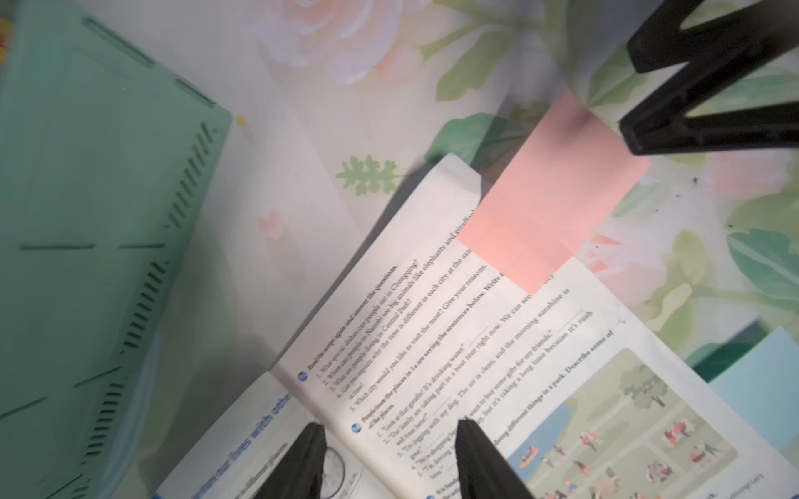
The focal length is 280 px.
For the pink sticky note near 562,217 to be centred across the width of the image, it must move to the left.
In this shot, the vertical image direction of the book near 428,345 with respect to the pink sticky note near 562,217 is down.
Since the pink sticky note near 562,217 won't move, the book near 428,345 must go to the right in the image to meet it.
